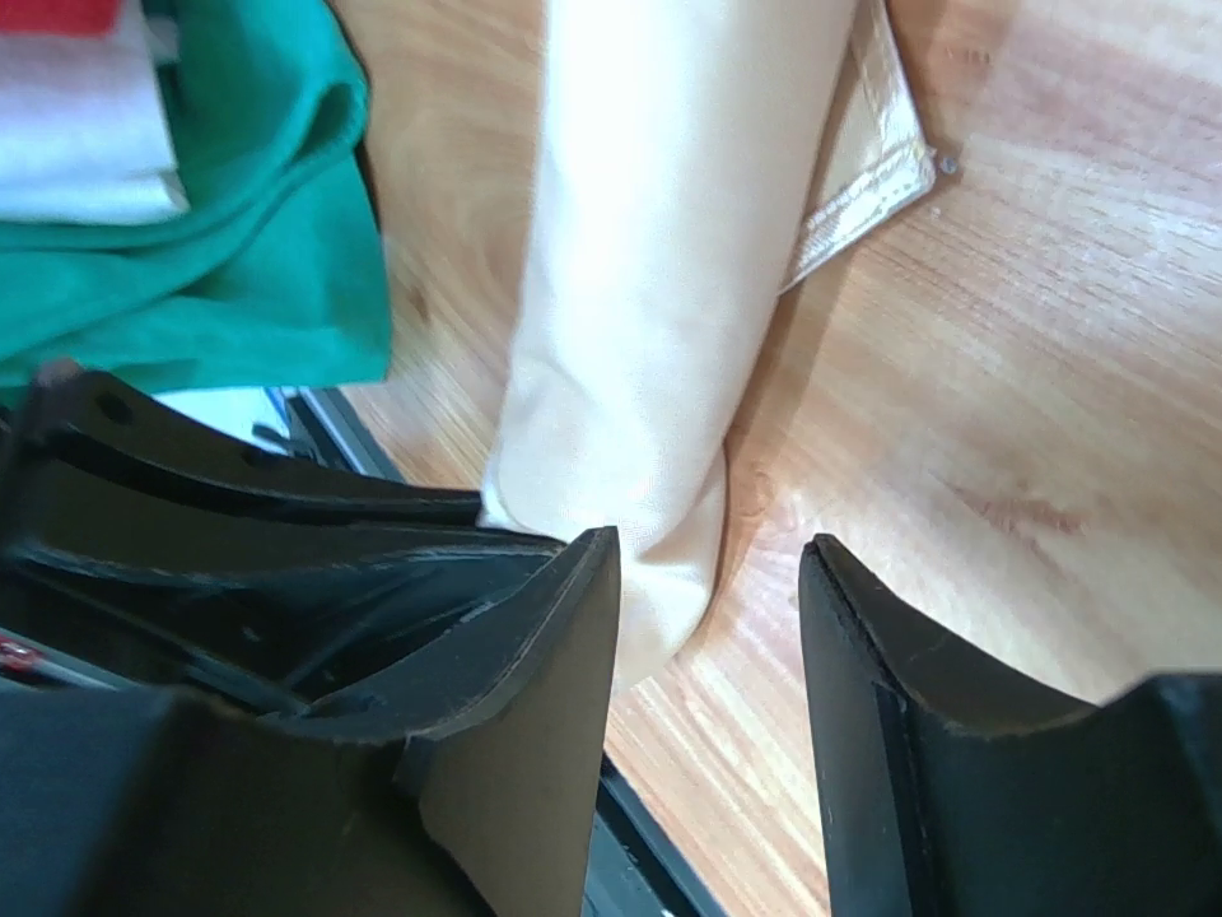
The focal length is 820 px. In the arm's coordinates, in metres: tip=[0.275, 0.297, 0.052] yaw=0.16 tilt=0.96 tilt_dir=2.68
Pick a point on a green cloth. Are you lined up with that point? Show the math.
Green cloth: at (224, 297)
Where the gripper would land, going straight down: (844, 491)
Offset right in the picture ≈ -0.267 m
Offset up in the picture ≈ 0.012 m
Picture right, in the arm's axes = (cos(yaw), sin(yaw)) = (cos(0.16), sin(0.16)) = (0.987, 0.159)
Picture up, in the arm's axes = (-sin(yaw), cos(yaw)) = (-0.159, 0.987)
Move = offset right × picture right + offset up × picture up = -0.267 × (0.987, 0.159) + 0.012 × (-0.159, 0.987) = (-0.265, -0.031) m
Goal = tip + move = (0.275, 0.297) + (-0.265, -0.031) = (0.010, 0.266) m
Distance to move = √((-0.265)² + (-0.031)²) = 0.267 m
Lined up (within 0.02 m)? 0.267 ≥ 0.02, so no
